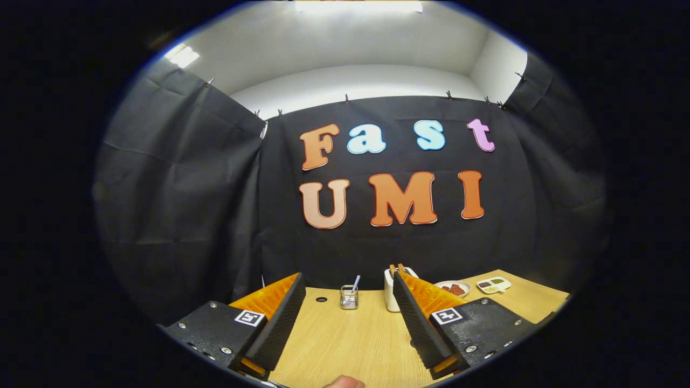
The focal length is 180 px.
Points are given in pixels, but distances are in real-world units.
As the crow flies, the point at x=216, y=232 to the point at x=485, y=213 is one hundred forty-one centimetres.
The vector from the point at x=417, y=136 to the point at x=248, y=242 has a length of one hundred twenty centimetres.
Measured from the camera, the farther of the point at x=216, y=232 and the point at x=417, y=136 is the point at x=417, y=136.
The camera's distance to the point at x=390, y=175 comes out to ninety centimetres.
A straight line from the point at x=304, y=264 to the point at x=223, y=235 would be forty-nine centimetres long.
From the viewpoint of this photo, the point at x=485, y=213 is seventy-eight centimetres away.
